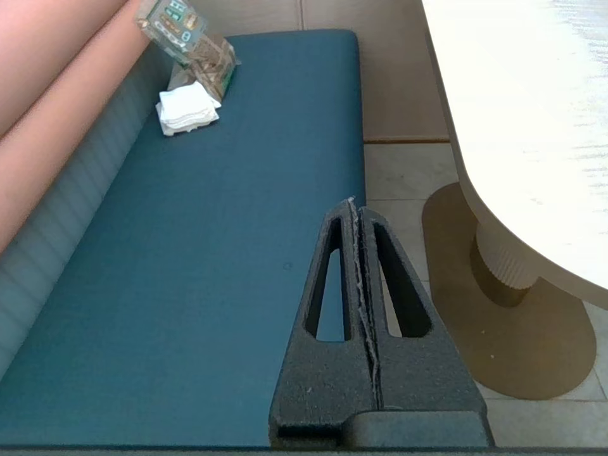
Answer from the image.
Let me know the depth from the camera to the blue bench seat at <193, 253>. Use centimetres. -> Somewhere near 64.1 centimetres.
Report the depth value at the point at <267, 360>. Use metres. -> It's about 0.518 metres away.
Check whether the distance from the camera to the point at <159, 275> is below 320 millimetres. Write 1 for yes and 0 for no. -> 0
